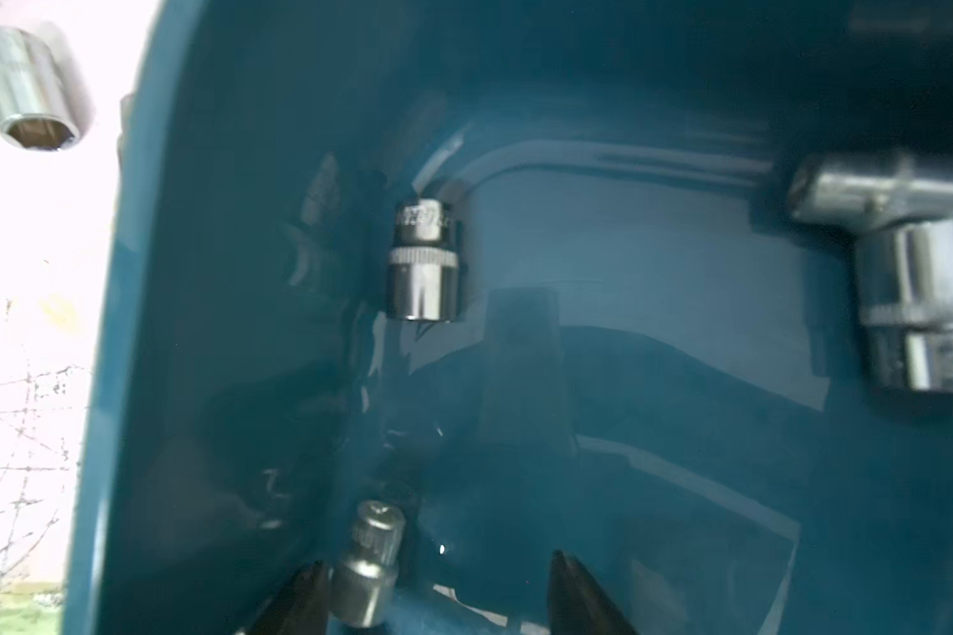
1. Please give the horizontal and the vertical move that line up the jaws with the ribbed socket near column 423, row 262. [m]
0.003 to the left, 0.060 up
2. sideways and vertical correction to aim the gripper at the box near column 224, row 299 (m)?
0.035 to the left, 0.062 up
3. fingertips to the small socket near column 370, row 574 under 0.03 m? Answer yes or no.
yes
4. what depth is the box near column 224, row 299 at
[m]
0.070
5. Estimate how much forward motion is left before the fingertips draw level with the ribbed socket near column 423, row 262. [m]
0.031
